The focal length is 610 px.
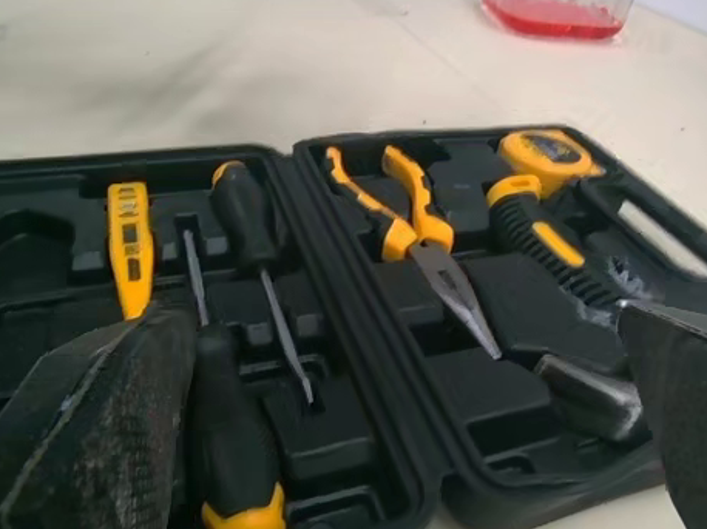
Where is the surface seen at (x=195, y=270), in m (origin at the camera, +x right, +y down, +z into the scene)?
(-0.068, 0.002, 0.258)

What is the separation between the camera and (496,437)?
207mm

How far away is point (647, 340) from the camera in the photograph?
0.293 ft

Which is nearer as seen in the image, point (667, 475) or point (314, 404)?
point (667, 475)

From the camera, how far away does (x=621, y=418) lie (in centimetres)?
21.3

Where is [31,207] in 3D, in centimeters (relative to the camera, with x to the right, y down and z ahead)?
(-14.8, -2.6, 27.9)

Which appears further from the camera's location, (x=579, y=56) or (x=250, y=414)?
(x=579, y=56)

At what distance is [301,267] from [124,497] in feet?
0.643

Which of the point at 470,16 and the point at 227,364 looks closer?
the point at 227,364

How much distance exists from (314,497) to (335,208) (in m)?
0.140

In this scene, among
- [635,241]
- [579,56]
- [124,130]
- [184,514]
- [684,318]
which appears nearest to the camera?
[684,318]

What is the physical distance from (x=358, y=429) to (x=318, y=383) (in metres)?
0.025

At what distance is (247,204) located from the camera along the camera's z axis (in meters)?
0.289

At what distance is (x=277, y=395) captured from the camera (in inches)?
8.18

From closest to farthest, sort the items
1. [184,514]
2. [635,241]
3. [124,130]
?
1. [184,514]
2. [635,241]
3. [124,130]

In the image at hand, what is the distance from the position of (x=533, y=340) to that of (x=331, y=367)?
0.080 m

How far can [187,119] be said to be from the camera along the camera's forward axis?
41.0 centimetres

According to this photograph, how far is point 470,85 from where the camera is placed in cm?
51.4

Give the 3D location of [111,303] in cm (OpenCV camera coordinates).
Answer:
(-9.4, 1.5, 23.5)

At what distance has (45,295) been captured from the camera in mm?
246

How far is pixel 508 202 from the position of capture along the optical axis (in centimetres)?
31.0

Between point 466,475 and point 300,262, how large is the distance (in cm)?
11.9

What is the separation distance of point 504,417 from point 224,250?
0.458 ft
